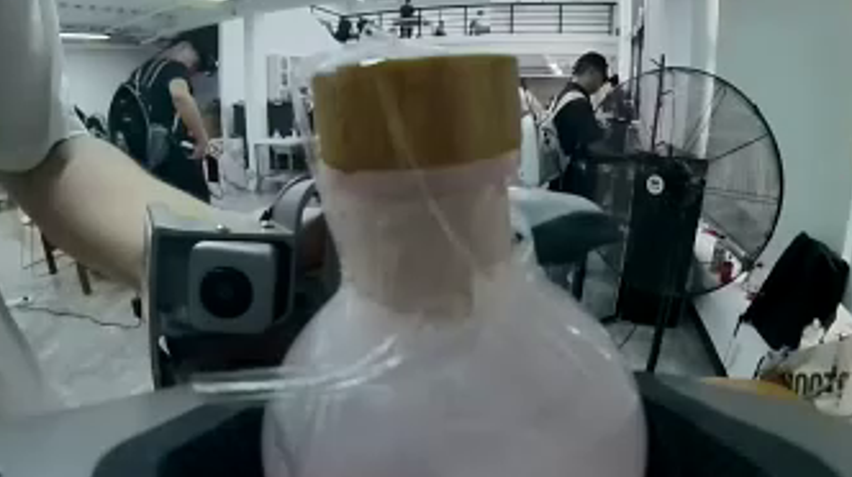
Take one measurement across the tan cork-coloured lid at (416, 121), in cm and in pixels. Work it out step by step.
True size ≈ 2.0 cm
Edge pixels: (414, 56), (419, 166)
Size in the image = sqrt((419 - 414)^2 + (166 - 56)^2) = 110 px
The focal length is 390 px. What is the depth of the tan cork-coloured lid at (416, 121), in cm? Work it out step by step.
Depth = focal length * true size / size in the image = 390 * 2.0 / 110 = 7.1 cm
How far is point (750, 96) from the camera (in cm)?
215.3
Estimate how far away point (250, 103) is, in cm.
529.1
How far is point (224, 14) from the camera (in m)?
4.87
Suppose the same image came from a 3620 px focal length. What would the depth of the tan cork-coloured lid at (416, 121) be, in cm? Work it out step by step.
Depth = focal length * true size / size in the image = 3620 * 2.0 / 110 = 65.8 cm
